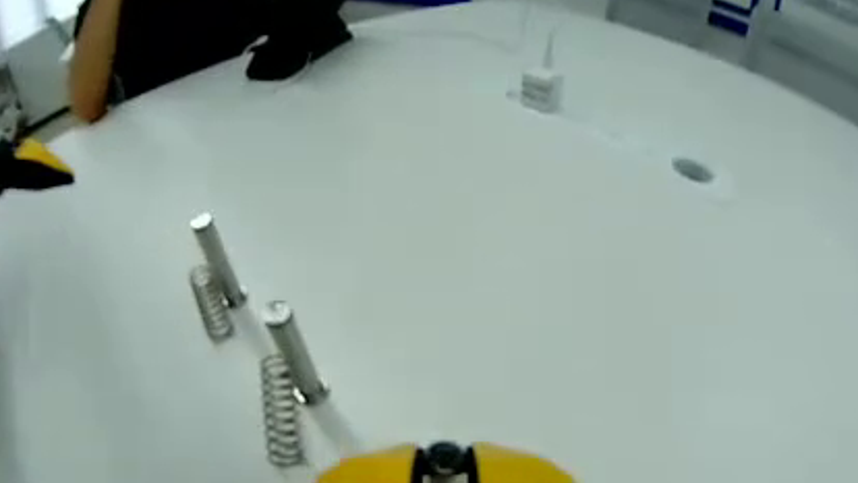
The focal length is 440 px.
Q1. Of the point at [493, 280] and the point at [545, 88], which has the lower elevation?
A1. The one that's lower is the point at [493, 280].

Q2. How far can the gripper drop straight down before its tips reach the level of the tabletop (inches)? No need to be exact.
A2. The fingertips are 2 inches off the tabletop.

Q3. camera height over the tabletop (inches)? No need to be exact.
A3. The camera is 7 inches above the tabletop.

